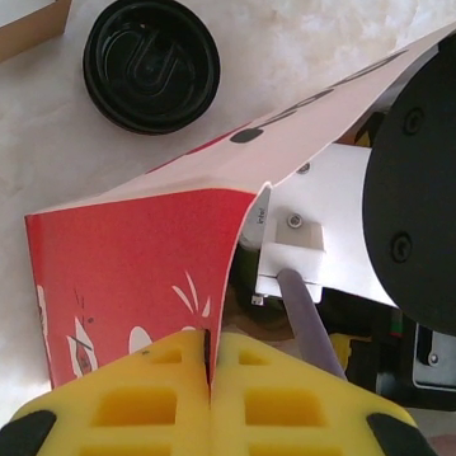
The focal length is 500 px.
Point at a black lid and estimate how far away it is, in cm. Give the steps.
Pixel: (149, 55)
Endpoints: (84, 64), (219, 64)
Apparent size = 219 - 84 = 135 px
True size ~ 9.0 cm
Distance from the camera = focal length * true size / apparent size = 500 * 9.0 / 135 = 33.3 cm
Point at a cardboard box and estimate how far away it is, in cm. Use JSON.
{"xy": [33, 13], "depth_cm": 27.8}
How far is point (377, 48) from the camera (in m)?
0.433
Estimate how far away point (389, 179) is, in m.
0.109
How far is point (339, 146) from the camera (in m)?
0.181
